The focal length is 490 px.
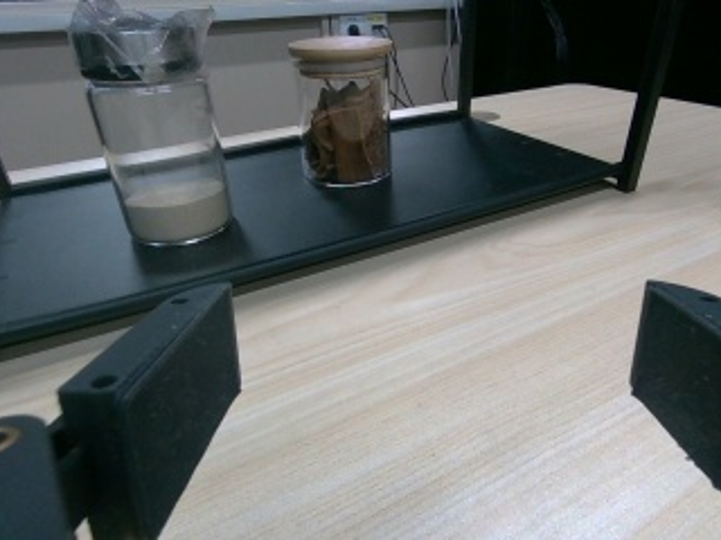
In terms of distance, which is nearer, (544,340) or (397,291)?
(544,340)

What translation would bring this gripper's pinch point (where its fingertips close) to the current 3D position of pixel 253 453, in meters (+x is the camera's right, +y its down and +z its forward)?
(-0.053, 0.053, 0.051)

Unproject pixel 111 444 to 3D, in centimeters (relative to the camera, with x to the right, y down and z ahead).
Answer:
(-3.2, 2.3, 6.6)

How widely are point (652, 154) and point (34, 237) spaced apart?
0.458 metres

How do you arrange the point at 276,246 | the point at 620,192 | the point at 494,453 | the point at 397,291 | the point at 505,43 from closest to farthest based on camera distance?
the point at 494,453
the point at 397,291
the point at 276,246
the point at 620,192
the point at 505,43

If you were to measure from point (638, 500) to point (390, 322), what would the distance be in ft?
0.379

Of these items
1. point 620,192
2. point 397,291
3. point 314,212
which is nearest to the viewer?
point 397,291

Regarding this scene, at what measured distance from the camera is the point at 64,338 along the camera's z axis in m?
0.225

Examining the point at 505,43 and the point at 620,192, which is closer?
the point at 620,192

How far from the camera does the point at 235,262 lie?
25.5cm

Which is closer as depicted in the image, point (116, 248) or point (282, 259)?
point (282, 259)

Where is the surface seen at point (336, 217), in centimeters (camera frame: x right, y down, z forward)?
(-1.4, -3.2, 29.8)

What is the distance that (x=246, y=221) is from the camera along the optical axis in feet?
0.977

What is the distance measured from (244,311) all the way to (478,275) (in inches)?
4.62

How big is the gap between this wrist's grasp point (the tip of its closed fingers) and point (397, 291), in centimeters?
12.8

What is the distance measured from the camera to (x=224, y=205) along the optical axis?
28.3 cm

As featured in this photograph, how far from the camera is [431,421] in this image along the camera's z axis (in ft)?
0.553

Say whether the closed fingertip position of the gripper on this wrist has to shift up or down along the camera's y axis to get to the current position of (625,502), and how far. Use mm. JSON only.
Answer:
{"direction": "down", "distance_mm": 61}

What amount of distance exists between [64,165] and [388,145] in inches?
11.94

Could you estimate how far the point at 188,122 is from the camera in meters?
0.249

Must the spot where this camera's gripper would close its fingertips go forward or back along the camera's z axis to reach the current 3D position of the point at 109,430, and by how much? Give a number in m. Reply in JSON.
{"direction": "back", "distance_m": 0.047}

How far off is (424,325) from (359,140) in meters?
0.156

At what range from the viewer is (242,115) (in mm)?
1633

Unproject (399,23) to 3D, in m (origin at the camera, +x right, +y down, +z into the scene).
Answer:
(0.138, -0.852, 1.677)

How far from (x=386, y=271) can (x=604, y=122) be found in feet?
1.239

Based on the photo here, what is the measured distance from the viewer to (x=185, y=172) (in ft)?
0.843

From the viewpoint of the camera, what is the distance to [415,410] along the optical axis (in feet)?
0.571
